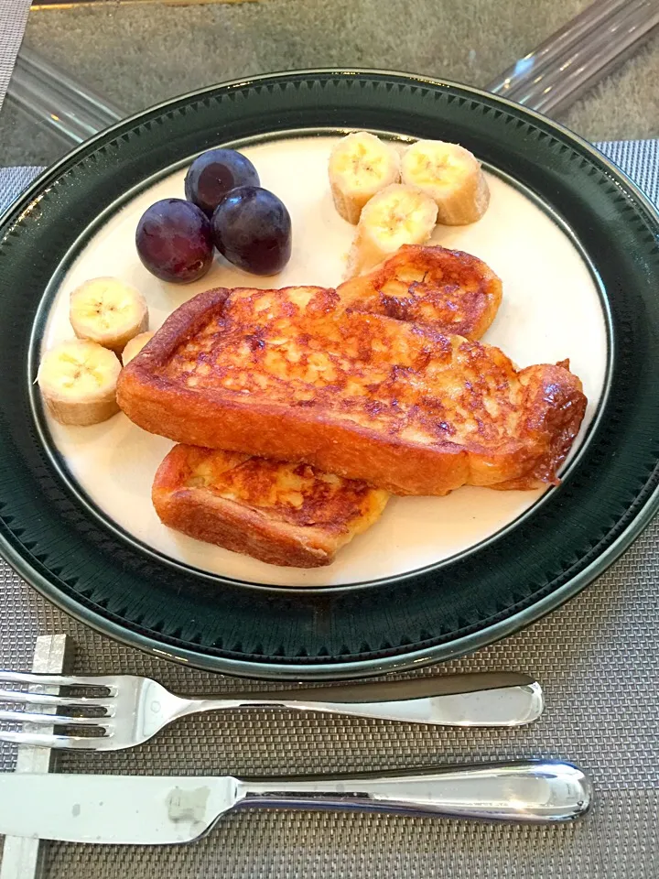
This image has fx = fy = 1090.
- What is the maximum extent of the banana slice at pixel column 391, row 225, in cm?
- 4.2 cm.
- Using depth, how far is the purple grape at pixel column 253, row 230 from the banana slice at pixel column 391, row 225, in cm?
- 5.3 cm.
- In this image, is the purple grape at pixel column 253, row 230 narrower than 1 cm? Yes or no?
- No.
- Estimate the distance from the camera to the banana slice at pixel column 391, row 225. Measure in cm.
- 41.6 cm.
